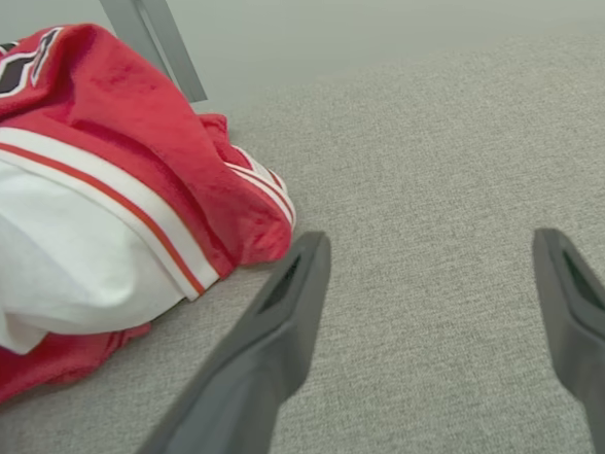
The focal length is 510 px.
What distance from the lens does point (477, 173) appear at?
27.4cm

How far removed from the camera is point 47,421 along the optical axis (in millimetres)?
229

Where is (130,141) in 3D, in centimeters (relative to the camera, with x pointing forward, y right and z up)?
(23.3, -7.1, 3.7)

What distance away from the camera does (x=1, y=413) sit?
23.9 centimetres

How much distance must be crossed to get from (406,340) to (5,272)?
14.7 cm

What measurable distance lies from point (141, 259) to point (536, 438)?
0.17 m

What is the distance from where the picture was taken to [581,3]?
27.13 inches

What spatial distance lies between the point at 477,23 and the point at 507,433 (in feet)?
2.26

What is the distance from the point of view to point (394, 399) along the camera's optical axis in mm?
190

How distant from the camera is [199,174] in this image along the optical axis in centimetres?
23.0

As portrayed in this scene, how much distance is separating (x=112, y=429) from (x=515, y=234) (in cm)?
19.0

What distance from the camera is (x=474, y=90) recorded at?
0.36 m

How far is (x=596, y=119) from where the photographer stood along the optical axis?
288 mm

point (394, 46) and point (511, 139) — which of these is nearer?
point (511, 139)

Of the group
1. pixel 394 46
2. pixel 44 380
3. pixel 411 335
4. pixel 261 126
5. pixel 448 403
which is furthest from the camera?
pixel 394 46

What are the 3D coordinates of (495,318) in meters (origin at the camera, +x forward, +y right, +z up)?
(0.202, 0.079, -0.039)

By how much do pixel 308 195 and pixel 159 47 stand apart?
1.782 feet

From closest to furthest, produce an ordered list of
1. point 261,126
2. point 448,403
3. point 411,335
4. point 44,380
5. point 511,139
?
point 448,403
point 411,335
point 44,380
point 511,139
point 261,126

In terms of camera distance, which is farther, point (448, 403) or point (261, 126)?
point (261, 126)

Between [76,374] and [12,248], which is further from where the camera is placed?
[76,374]

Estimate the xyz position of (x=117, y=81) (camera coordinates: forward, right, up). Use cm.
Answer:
(23.5, -7.8, 6.2)

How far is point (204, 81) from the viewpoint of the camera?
77.8cm
